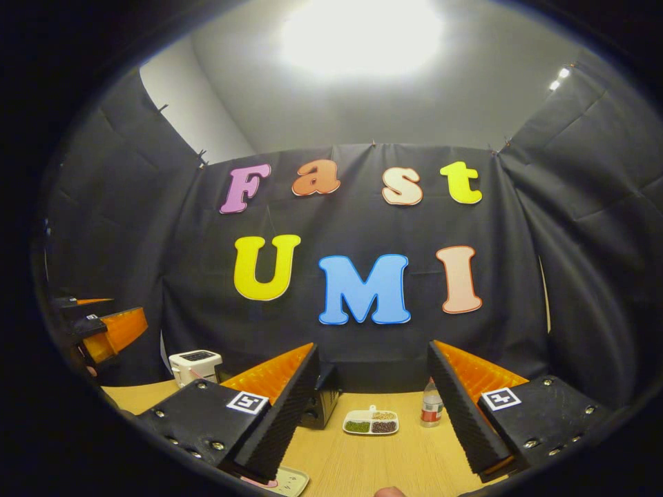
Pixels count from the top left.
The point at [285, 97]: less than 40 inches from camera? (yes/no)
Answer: no
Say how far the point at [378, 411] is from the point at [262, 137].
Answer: 114.9 inches
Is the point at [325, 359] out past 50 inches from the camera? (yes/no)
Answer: no
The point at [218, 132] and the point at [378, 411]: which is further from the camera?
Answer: the point at [218, 132]
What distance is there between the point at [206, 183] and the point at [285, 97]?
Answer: 57.5 inches
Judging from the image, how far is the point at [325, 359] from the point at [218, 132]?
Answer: 94.9 inches
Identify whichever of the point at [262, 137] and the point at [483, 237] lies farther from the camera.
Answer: the point at [262, 137]
